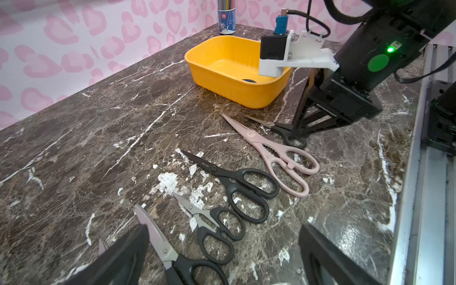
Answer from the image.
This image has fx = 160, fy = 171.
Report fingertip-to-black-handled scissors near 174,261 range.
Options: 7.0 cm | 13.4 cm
13.4 cm
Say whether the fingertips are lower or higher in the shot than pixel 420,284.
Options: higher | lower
higher
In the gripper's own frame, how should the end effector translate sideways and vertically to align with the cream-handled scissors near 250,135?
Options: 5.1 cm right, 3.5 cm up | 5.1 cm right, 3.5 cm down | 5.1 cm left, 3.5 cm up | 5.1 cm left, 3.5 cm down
5.1 cm right, 3.5 cm down
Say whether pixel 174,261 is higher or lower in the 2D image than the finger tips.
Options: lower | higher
lower
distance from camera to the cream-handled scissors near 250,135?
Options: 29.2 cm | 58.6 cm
29.2 cm
